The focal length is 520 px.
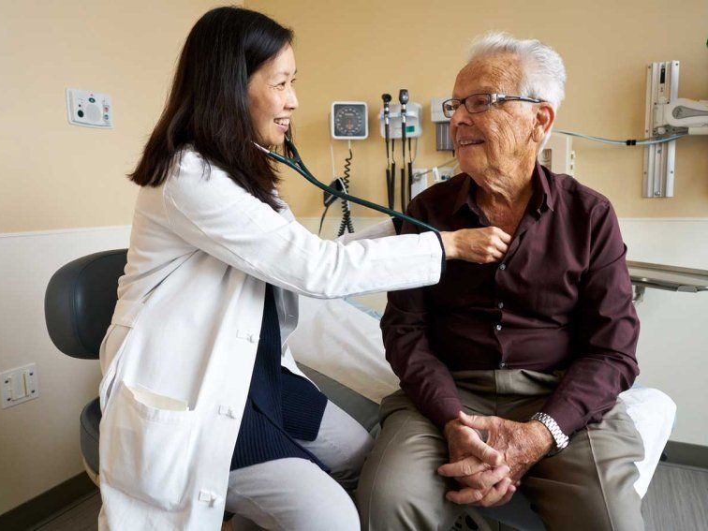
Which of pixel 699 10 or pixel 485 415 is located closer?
pixel 485 415

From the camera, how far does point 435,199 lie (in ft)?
4.34

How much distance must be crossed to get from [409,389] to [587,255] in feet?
1.61

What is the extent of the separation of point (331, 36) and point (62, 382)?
6.02ft

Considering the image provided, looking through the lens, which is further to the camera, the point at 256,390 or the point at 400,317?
the point at 400,317

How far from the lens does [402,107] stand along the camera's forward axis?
2211 millimetres

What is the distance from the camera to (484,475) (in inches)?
36.7

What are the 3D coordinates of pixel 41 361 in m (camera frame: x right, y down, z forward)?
(-1.04, 0.32, 1.77)

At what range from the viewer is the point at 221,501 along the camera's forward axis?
2.96ft

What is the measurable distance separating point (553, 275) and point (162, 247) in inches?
32.4

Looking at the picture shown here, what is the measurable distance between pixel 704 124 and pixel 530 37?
28.0 inches

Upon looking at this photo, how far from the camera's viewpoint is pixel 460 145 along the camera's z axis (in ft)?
4.02

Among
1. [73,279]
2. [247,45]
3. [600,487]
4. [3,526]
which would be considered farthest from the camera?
[3,526]

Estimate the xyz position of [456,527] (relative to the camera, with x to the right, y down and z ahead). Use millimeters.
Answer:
(262, 669, 1314)

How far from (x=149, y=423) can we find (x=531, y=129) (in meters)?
1.01

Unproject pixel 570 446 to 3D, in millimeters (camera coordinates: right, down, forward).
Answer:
(426, 355, 1003)

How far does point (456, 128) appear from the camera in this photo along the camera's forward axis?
122cm

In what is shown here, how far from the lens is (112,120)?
6.39 ft

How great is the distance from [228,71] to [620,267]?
924 mm

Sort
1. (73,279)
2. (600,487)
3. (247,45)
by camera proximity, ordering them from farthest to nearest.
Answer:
(73,279) → (247,45) → (600,487)

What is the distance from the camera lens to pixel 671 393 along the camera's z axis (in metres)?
1.94

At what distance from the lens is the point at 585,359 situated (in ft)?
3.59

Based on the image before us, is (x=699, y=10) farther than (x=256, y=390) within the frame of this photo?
Yes
